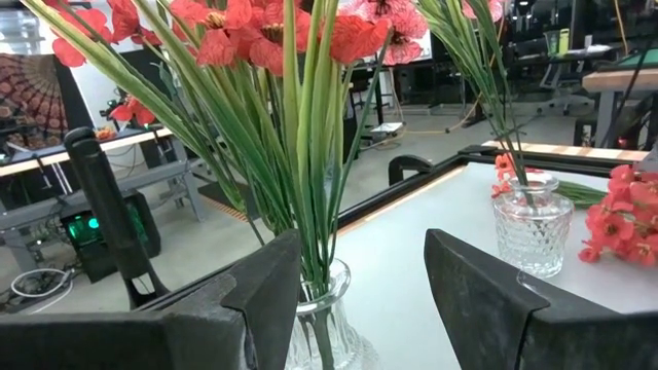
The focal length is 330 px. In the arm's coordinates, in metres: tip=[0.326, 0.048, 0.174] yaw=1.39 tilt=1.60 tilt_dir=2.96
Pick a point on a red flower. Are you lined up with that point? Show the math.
Red flower: at (220, 21)
Spot straight below the gripper: below the image
Offset right in the image: about -0.047 m
Offset up in the image: about 0.053 m
Image right, in the arm's axes = (cos(yaw), sin(yaw)) = (cos(1.39), sin(1.39)) = (0.180, 0.984)
Image up, in the arm's axes = (-sin(yaw), cos(yaw)) = (-0.984, 0.180)
Move = offset right * image right + offset up * image up = -0.047 * (0.180, 0.984) + 0.053 * (-0.984, 0.180) = (-0.061, -0.037) m
Target = tip + move = (0.326, 0.048) + (-0.061, -0.037) = (0.265, 0.011) m
Distance to move = sqrt((-0.061)^2 + (-0.037)^2) = 0.071 m
Lined up (within 0.02 m)? 0.071 >= 0.02, so no
